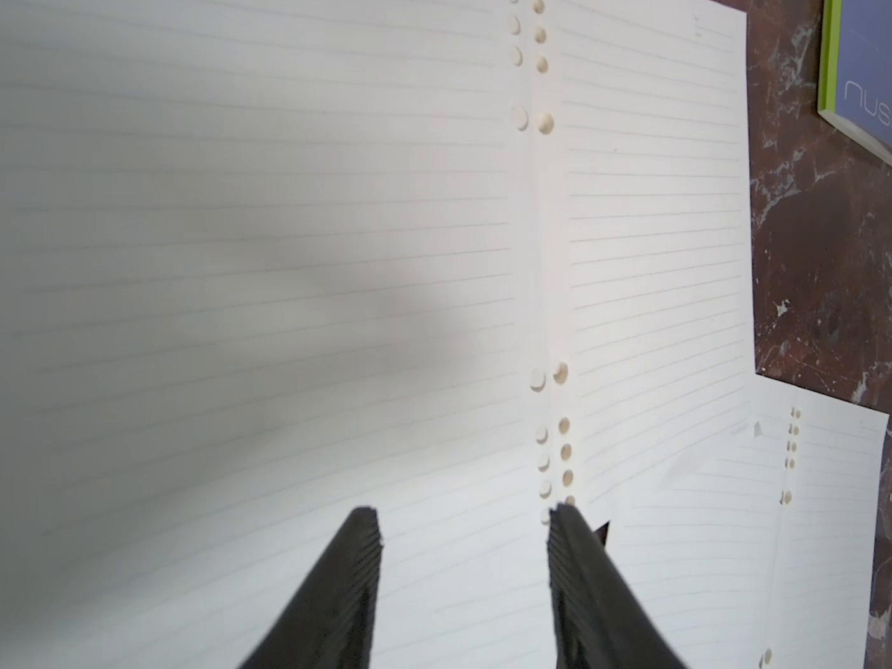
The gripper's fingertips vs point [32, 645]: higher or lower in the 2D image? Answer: higher
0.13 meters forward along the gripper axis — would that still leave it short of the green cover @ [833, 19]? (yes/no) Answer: yes
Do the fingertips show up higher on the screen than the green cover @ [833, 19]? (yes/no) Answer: no
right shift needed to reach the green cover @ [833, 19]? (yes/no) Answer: yes
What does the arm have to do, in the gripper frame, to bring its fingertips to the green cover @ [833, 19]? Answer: right: 0.242 meters, then up: 0.108 meters, then forward: 0.260 meters
